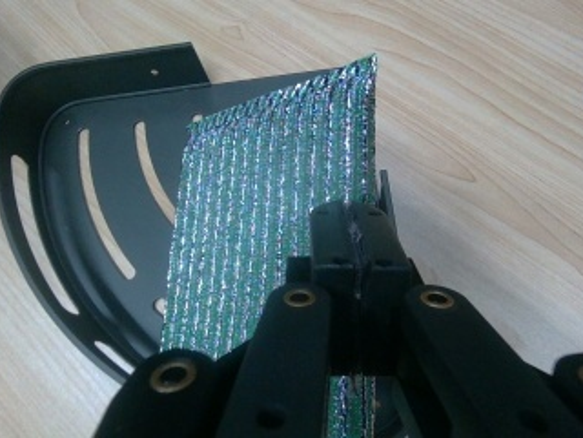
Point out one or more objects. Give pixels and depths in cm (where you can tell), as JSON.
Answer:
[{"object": "black slotted quarter-round metal tray", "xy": [66, 174], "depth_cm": 26.4}, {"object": "shiny green-and-silver ribbed foil sheet", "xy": [274, 219]}]

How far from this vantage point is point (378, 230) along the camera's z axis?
92 mm

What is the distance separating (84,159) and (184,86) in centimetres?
8.3

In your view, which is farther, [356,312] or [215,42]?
[215,42]

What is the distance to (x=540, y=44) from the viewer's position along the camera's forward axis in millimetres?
253

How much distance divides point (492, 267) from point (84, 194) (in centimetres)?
24.8

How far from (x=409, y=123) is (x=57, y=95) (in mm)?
234

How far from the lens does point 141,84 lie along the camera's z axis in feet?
0.894

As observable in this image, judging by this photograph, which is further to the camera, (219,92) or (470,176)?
(219,92)

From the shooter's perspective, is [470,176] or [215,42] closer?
[470,176]

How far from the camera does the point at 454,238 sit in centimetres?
21.6

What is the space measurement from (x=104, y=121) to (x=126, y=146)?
29 millimetres

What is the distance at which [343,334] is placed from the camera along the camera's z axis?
0.081 m

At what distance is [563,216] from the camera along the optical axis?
0.212 m

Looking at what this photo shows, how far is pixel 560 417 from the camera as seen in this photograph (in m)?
0.046

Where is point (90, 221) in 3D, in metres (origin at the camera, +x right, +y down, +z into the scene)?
(-0.124, 0.002, 0.249)

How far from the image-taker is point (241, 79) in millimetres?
274

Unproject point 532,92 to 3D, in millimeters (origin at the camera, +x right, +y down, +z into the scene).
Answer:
(151, -79, 241)
